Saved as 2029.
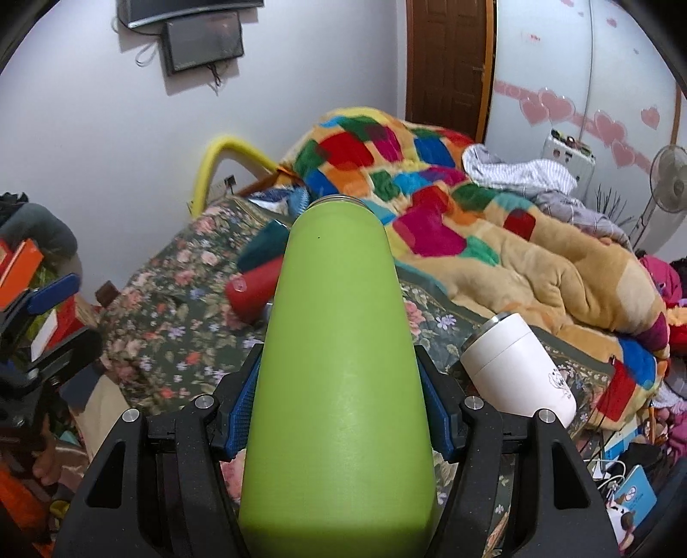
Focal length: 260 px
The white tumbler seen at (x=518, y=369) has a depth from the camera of 0.193 m.
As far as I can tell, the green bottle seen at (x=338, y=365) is 0.076 m from the camera.
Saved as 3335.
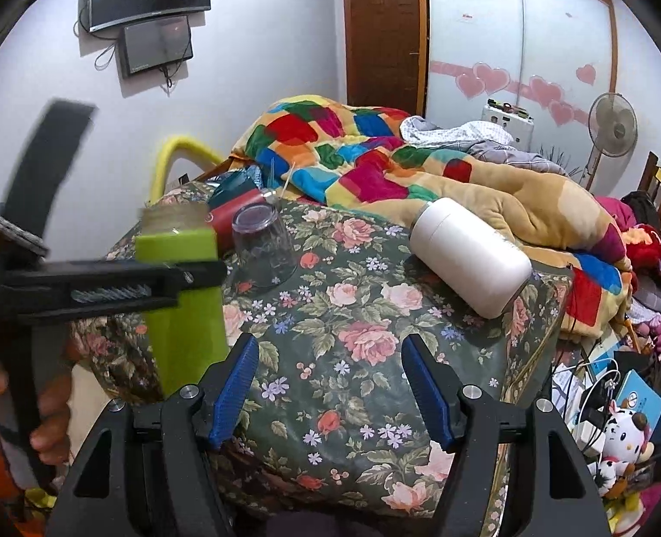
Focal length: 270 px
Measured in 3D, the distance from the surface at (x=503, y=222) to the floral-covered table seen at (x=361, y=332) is 0.457 m.
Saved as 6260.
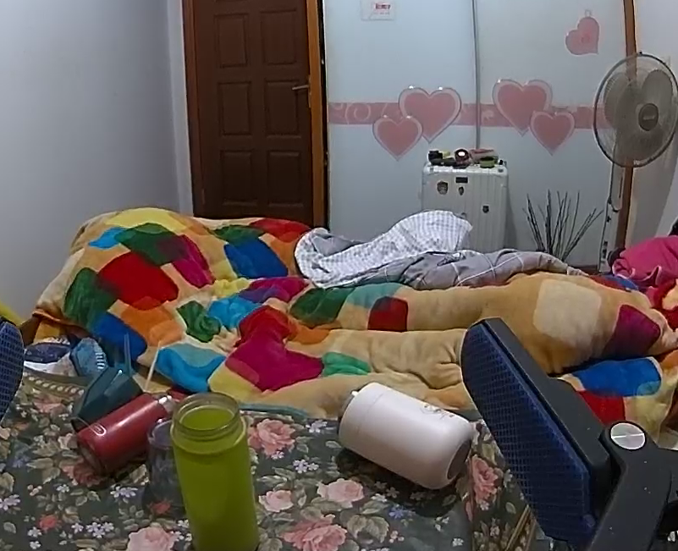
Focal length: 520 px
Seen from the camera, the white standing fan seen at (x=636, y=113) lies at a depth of 1.669 m.
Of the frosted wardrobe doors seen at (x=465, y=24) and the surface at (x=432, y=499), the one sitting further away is the frosted wardrobe doors seen at (x=465, y=24).
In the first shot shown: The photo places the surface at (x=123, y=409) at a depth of 0.461 m.
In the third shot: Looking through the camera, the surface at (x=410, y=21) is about 2.167 m away.
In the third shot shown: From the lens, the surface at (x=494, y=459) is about 0.622 m away.
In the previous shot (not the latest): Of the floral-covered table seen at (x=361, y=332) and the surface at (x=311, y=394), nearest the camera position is the surface at (x=311, y=394).
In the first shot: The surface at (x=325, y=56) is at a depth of 1.349 m.
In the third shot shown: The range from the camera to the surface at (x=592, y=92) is 2.138 m.
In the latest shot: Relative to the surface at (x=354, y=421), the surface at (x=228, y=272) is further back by 0.720 m.
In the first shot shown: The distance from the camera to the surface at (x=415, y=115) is 2.306 m.
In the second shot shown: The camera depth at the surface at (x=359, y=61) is 2.166 m.
